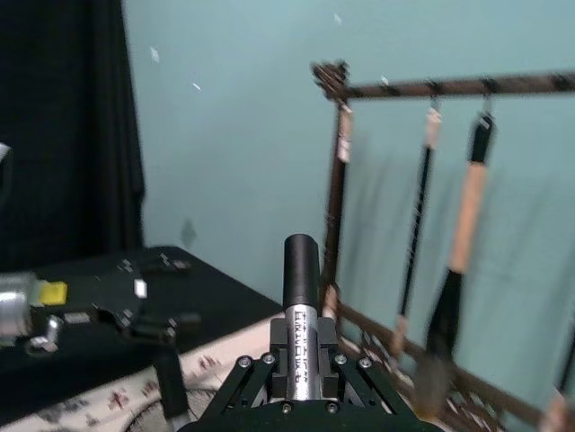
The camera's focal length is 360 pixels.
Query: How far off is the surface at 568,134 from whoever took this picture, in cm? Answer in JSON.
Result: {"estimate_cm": 32.7}
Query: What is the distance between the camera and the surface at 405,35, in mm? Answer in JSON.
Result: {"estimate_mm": 421}
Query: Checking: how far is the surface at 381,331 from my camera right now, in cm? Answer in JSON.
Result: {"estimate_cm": 36.5}
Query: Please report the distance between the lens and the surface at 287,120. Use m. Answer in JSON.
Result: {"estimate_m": 0.576}
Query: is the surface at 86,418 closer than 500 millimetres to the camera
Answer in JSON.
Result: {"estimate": true}
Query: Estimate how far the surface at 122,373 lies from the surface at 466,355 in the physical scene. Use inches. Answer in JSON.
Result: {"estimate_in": 16.4}
